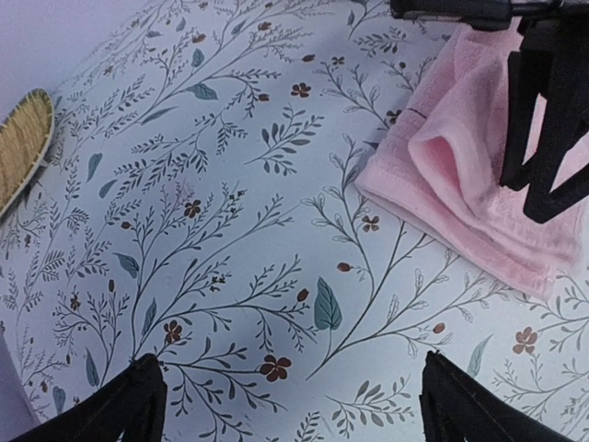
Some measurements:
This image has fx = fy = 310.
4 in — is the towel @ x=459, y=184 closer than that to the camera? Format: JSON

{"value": false}

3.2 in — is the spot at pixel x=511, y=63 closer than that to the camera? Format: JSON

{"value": false}

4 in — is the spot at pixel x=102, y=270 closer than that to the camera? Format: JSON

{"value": false}

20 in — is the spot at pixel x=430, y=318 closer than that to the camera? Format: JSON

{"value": true}

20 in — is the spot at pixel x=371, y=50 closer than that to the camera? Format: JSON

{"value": true}

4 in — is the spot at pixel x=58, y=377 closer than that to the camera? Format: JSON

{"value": false}

